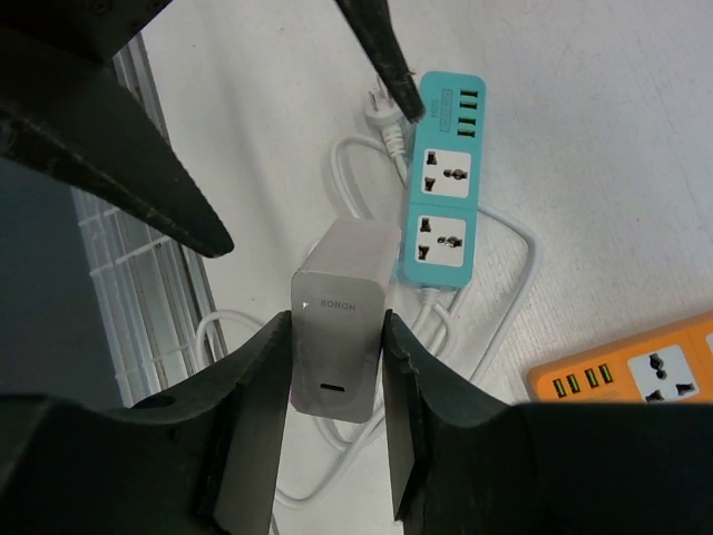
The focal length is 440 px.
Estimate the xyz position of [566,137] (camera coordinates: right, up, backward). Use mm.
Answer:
(161, 105, -333)

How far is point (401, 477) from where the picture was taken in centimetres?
9.2

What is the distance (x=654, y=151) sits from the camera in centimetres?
32.0

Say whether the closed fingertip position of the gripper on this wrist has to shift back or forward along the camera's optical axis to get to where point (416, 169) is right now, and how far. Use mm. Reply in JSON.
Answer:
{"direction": "forward", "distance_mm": 162}

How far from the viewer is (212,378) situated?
8.9 centimetres

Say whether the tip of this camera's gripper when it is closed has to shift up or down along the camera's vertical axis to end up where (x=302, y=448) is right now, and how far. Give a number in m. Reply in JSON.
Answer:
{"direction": "down", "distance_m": 0.129}

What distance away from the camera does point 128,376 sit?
40.3 cm

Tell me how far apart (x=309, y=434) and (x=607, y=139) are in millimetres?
330

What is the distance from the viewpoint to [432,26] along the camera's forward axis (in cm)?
36.1

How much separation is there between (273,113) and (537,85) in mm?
222

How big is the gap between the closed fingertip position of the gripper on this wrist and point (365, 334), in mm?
19

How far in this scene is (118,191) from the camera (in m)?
0.12

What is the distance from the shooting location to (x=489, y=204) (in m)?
0.34

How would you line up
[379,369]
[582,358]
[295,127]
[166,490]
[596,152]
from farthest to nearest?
1. [295,127]
2. [596,152]
3. [582,358]
4. [379,369]
5. [166,490]

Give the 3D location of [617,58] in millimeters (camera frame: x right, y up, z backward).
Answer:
(199, 164, -329)

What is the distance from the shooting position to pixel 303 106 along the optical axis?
15.03 inches

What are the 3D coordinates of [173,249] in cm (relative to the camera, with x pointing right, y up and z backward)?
(-16.9, 2.3, -40.1)

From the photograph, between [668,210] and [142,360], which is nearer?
[668,210]

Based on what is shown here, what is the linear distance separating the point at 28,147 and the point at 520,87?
337 mm

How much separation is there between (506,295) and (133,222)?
34.3 cm

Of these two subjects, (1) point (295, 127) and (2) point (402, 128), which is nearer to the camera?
(2) point (402, 128)

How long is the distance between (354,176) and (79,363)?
31.8 centimetres

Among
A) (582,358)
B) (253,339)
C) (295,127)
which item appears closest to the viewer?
(253,339)

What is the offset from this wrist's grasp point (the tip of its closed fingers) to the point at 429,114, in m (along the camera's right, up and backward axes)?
(0.059, 0.133, -0.167)

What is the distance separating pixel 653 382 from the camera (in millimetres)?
283

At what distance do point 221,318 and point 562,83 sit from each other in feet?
1.11
